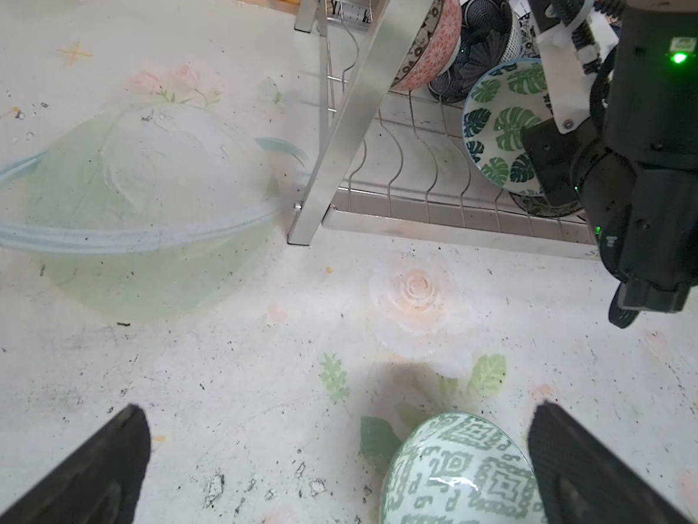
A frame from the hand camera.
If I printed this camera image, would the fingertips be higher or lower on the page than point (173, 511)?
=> higher
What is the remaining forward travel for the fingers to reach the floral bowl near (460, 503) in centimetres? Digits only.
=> 10.6
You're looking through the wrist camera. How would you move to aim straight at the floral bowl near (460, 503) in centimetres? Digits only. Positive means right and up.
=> (8.9, -22.6)
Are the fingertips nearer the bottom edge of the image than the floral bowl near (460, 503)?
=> no
